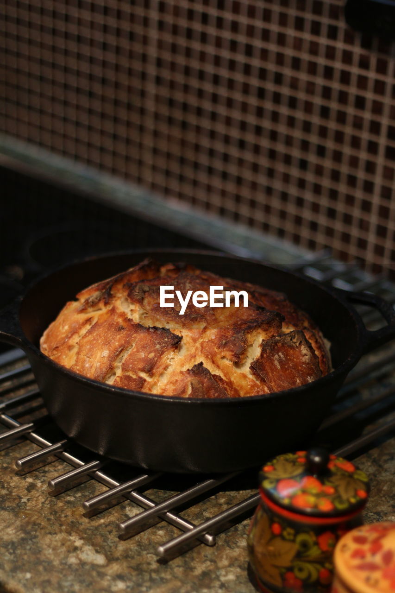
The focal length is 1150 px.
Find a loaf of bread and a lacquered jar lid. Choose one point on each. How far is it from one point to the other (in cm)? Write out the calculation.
Loaf of bread: at (185, 340), depth ≈ 88.3 cm
Lacquered jar lid: at (314, 483), depth ≈ 73.3 cm
Offset in the image plane ≈ 11.9 cm
Depth offset = 88.3 - 73.3 = 15.0 cm
Distance = √(offset in the image plane² + depth offset²) = √(11.9² + 15.0²) = 19.1 cm
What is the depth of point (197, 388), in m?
0.838
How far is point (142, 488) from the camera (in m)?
0.882
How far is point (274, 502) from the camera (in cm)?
72.8
